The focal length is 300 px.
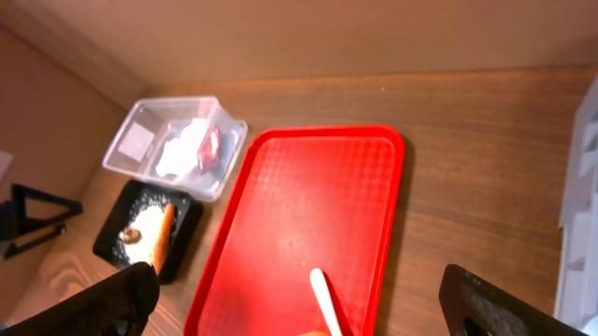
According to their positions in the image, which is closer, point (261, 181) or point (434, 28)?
point (434, 28)

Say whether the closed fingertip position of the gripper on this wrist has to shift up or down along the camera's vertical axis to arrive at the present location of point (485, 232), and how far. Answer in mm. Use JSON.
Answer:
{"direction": "down", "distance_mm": 42}

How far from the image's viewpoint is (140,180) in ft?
2.41

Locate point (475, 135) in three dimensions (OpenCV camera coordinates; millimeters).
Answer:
(241, -42, 404)

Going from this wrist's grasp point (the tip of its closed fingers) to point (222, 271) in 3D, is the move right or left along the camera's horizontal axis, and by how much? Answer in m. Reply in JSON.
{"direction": "left", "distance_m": 0.124}

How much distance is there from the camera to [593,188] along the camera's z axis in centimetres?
24.2

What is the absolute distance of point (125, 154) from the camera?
731mm

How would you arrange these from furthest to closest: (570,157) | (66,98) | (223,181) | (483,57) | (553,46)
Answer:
(66,98), (223,181), (483,57), (553,46), (570,157)

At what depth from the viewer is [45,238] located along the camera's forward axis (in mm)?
455

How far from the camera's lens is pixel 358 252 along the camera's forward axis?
413mm

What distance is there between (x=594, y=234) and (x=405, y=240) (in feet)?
0.62

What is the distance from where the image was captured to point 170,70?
83.2cm

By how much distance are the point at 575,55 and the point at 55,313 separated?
0.53 meters

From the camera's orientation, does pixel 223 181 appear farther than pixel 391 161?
Yes

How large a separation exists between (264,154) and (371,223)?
0.25 m

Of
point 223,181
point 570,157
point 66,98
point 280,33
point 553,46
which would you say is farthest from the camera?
point 66,98

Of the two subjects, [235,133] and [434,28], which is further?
[235,133]

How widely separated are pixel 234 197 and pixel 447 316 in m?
0.50

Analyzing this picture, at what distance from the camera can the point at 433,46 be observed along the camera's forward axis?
43.4 cm

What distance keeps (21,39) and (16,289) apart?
0.66 metres

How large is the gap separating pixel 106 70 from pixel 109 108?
11.6 cm

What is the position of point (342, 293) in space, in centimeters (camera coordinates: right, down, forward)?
(6.1, 16.7, 39.9)

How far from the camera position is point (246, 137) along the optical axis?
2.089 ft

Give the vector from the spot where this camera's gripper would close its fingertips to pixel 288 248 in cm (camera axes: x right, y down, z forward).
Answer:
(-1.2, 9.2, 37.6)

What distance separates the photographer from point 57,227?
460mm

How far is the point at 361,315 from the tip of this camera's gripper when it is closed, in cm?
33.0

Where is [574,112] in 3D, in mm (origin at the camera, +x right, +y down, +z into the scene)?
(332, -65, 358)
